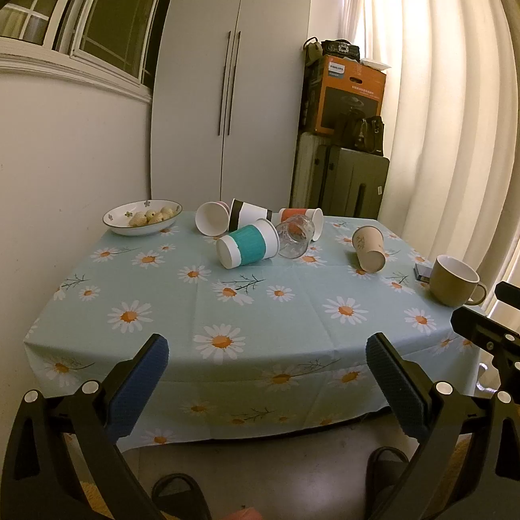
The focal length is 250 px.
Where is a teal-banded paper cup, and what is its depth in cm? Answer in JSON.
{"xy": [255, 243], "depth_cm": 40.5}
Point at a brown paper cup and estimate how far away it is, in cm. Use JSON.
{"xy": [366, 239], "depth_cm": 46.0}
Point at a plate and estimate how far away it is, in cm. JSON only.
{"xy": [117, 219], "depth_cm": 54.1}
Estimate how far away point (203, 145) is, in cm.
147.4
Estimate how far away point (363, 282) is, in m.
0.422
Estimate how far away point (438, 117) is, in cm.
79.8
